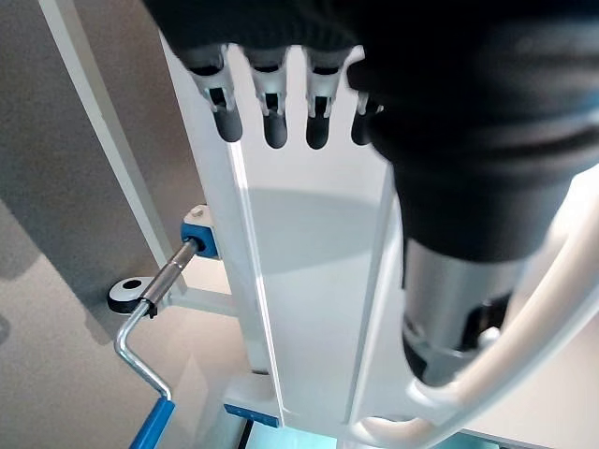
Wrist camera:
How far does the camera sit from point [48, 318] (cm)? 52.6 centimetres
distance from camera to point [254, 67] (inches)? 5.1 inches
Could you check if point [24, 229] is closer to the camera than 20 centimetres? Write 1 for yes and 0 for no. 0
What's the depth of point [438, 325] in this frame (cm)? 7.7 centimetres
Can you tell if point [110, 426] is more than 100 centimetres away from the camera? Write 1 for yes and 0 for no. 0
